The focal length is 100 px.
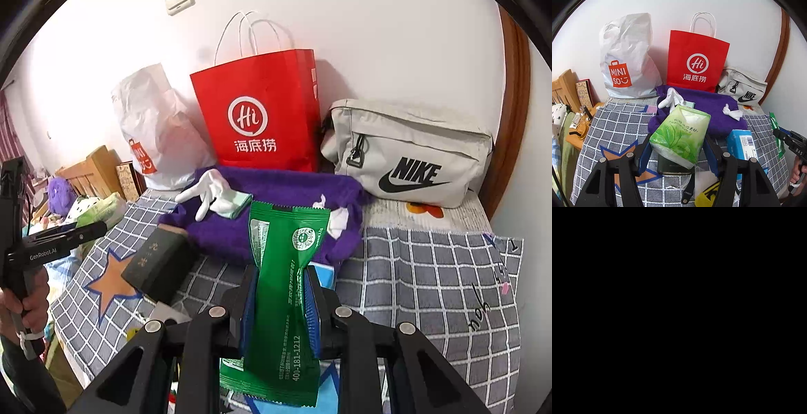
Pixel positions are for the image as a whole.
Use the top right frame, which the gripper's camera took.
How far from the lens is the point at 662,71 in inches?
18.61

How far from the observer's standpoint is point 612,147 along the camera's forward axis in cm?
23.0

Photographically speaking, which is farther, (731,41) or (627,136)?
(731,41)

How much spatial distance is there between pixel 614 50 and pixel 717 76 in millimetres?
402

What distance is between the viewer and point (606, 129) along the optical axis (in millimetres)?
267

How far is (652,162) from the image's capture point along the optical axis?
22.8 centimetres

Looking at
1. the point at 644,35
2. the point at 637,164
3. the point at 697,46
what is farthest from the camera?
the point at 697,46

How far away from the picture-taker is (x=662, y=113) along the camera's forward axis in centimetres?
31.3

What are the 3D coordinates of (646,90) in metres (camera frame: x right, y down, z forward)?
(-0.121, -0.077, 0.361)

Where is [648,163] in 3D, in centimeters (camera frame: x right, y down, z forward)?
(-7.7, 13.9, 22.5)

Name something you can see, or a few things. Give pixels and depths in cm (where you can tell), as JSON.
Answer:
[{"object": "grey Nike pouch", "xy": [742, 86], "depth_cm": 39.5}, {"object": "green sachet", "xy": [775, 126]}, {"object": "white Miniso bag", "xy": [628, 63], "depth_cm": 24.5}, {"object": "purple towel", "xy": [711, 108], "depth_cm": 40.2}, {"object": "red paper bag", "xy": [695, 62], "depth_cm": 33.6}, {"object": "dark flat box", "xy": [673, 167], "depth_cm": 17.6}]

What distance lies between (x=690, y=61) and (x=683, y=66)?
30mm

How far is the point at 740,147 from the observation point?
0.224 metres

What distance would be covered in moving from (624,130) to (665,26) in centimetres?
45.2

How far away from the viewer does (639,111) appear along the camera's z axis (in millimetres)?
343

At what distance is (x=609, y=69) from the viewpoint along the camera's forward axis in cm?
25.8

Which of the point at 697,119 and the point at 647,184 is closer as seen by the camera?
the point at 697,119

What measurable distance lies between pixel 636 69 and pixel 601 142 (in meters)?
0.257
